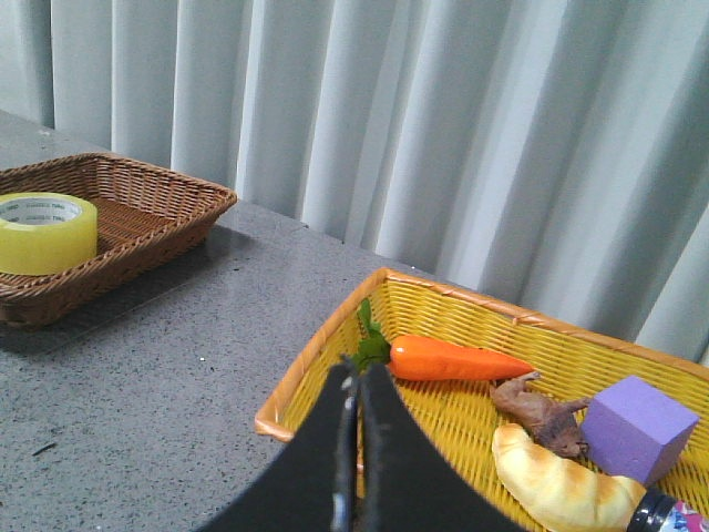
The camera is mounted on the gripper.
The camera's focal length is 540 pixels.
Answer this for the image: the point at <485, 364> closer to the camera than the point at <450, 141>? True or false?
True.

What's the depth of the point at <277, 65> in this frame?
78.9 centimeters.

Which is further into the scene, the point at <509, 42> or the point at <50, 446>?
The point at <509, 42>.

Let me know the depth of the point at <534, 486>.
39.1 centimeters.

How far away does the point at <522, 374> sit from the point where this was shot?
51.3 centimeters.

